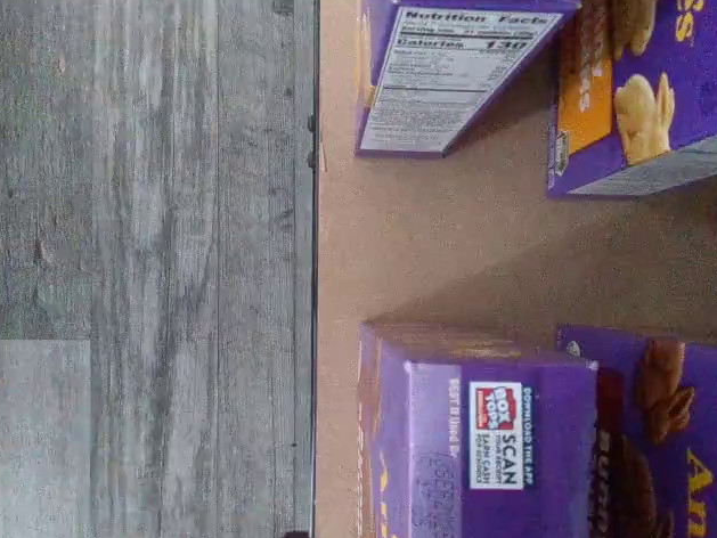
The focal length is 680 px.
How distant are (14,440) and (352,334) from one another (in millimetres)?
223

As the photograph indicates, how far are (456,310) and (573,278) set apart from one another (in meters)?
0.066

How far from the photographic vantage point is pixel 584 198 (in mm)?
369

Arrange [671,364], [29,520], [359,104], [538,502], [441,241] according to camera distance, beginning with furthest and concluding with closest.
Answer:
[29,520]
[441,241]
[359,104]
[671,364]
[538,502]

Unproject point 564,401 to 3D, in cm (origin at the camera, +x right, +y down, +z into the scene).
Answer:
(4.9, 3.2, 16.3)

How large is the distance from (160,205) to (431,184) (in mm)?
173

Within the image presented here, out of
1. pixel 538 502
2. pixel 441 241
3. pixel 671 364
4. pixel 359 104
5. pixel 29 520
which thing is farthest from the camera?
pixel 29 520

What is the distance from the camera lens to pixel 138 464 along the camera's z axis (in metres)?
0.423

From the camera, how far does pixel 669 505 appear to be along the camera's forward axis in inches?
9.42

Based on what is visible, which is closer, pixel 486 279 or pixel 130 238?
pixel 486 279

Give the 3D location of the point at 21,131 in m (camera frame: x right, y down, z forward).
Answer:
(-0.205, -0.083, 0.425)

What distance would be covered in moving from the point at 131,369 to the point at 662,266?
0.314 m

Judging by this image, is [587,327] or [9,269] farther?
[9,269]

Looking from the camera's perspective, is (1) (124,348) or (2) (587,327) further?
(1) (124,348)

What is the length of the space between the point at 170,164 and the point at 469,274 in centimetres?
19.8

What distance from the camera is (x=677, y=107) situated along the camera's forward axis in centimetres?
23.7

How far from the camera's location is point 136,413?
424 millimetres

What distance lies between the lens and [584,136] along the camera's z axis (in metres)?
0.317

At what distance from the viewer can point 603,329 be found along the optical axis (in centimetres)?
31.0

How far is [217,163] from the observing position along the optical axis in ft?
1.415

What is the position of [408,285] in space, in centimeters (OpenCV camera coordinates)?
(2.7, 0.9, 36.7)

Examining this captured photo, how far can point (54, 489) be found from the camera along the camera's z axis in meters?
0.420

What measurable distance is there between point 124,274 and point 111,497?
0.447ft
